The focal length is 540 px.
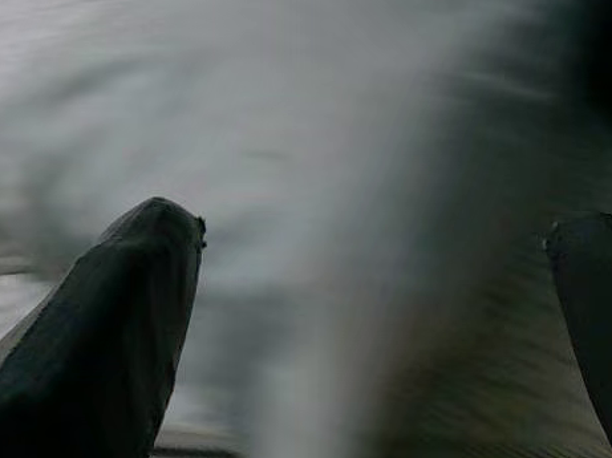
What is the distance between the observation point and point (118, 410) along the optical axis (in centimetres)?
7.0

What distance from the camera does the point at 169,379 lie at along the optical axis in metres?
0.091

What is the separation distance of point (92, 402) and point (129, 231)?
27mm

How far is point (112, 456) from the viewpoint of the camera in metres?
0.070

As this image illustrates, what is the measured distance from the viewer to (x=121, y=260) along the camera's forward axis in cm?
7.4

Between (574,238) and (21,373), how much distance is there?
0.277 feet

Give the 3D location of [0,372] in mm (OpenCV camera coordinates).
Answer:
(-33, 15, 61)

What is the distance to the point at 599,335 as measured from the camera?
8.4 cm

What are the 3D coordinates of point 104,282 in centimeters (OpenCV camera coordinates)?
(-2.5, 0.7, 7.1)

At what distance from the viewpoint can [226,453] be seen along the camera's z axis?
26.6 centimetres

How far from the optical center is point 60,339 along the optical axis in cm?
6.3

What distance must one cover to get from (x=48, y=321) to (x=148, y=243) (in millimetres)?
17

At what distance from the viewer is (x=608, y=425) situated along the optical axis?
0.276 ft

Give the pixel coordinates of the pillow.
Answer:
(376, 130)
